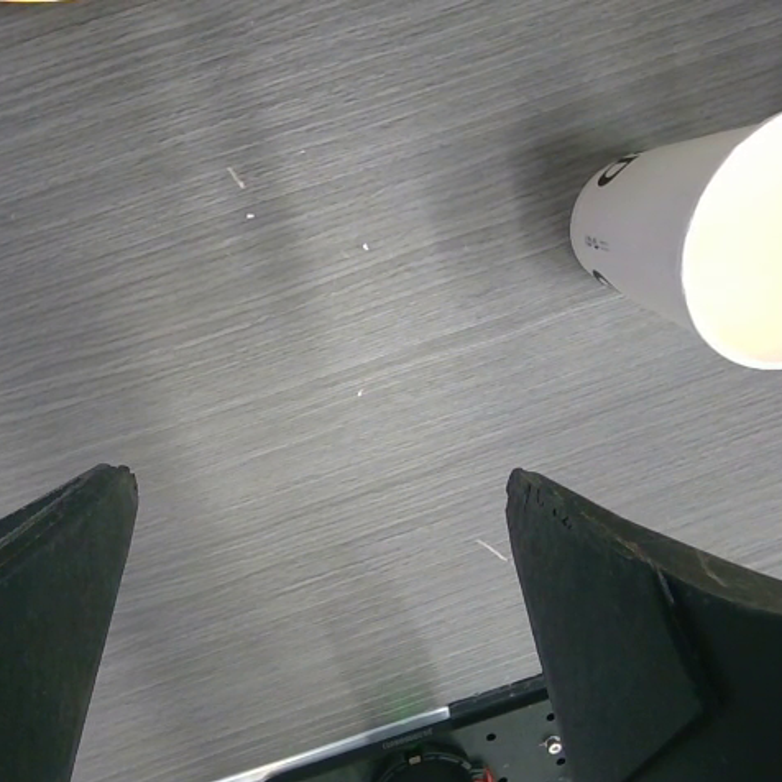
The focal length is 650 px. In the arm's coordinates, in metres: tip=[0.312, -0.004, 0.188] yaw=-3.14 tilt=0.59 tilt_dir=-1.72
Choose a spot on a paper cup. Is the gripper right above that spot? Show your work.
Paper cup: at (723, 230)
Going straight down, the gripper lands at: (285, 332)
Offset right in the picture ~ 0.141 m
Offset up in the picture ~ 0.054 m
Picture right, in the arm's axes = (cos(yaw), sin(yaw)) = (cos(-3.14), sin(-3.14)) = (-1.000, -0.002)
Picture up, in the arm's axes = (-sin(yaw), cos(yaw)) = (0.002, -1.000)
Move = offset right * picture right + offset up * picture up = 0.141 * (-1.000, -0.002) + 0.054 * (0.002, -1.000) = (-0.141, -0.054) m
New position = tip + move = (0.312, -0.004) + (-0.141, -0.054) = (0.171, -0.058) m
Length of the move = sqrt((-0.141)**2 + (-0.054)**2) = 0.151 m
Lined up (within 0.02 m)? 0.151 >= 0.02, so no
